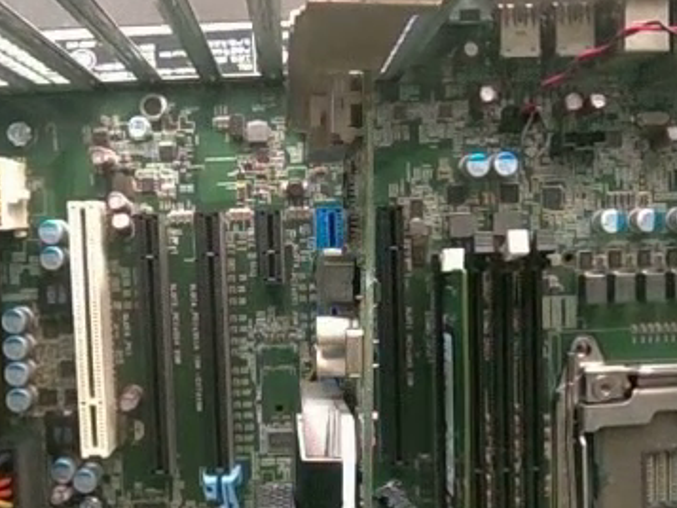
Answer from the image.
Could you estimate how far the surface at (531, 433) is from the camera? 26.3 centimetres
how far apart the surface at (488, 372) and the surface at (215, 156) 12.0 centimetres
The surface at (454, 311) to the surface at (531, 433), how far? 5.6 centimetres
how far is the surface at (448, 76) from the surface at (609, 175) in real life 6.6 centimetres
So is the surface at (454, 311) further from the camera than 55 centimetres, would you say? no
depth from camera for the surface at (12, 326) 24.8 centimetres
